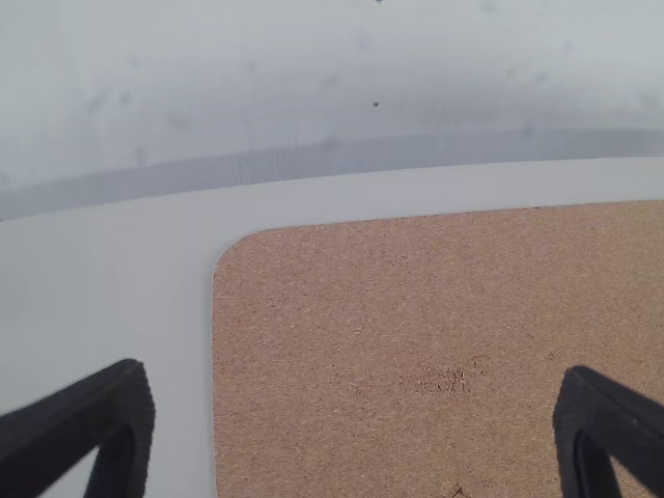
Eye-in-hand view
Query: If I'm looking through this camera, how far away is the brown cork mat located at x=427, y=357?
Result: Maybe 0.312 m.
